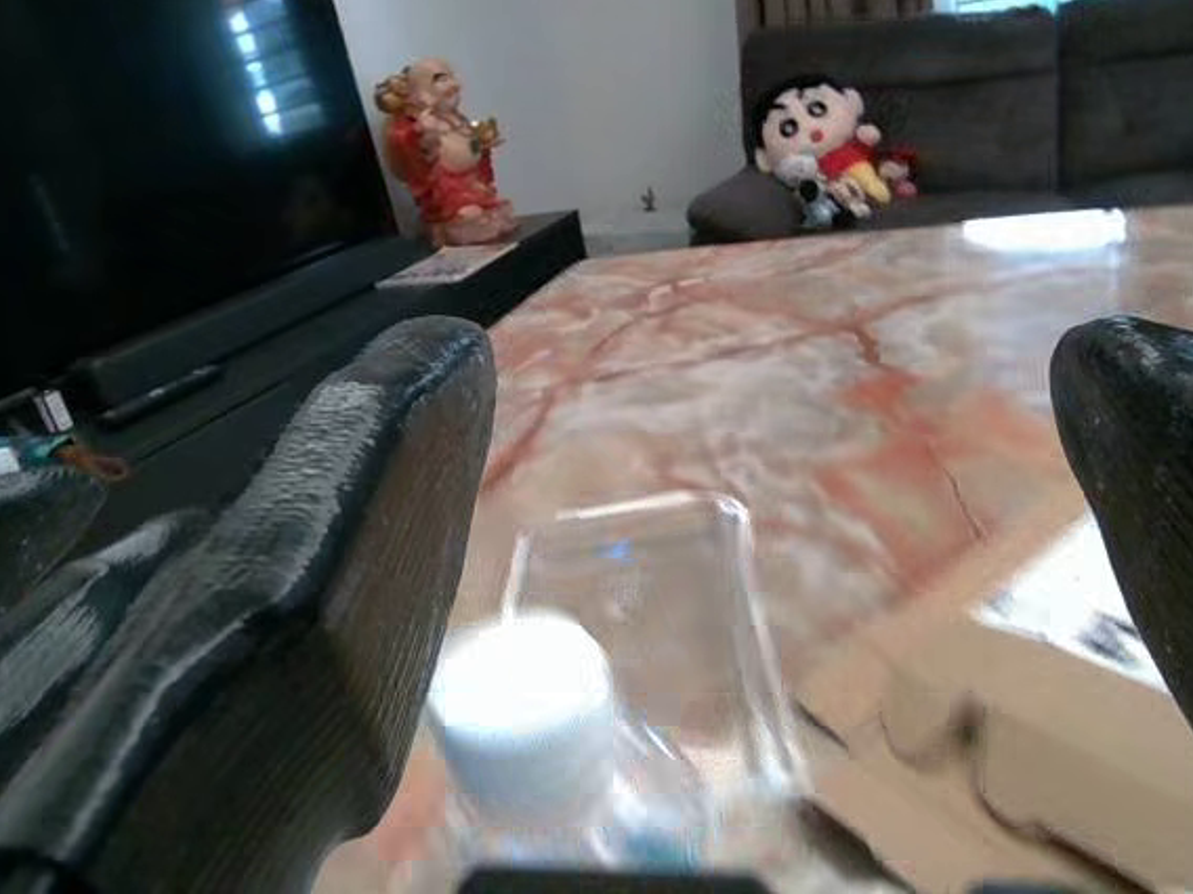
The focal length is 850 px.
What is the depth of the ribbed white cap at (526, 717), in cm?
13.7
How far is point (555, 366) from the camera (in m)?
0.664
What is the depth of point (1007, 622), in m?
0.295
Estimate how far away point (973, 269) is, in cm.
70.0
